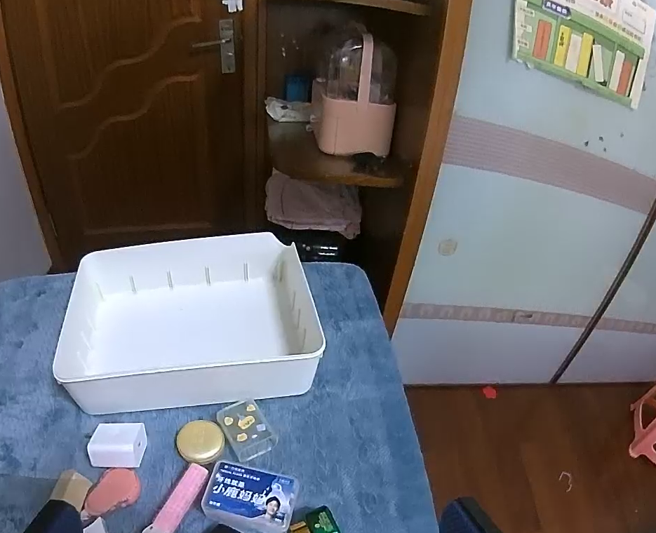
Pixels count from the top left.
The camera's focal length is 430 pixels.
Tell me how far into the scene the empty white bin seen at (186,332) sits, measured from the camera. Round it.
Roughly 23 in.
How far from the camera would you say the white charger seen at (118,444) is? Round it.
Roughly 15 in.
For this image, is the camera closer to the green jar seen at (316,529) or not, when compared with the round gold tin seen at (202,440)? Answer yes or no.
Yes.
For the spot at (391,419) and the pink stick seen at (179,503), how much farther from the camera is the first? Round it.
Roughly 5 in.
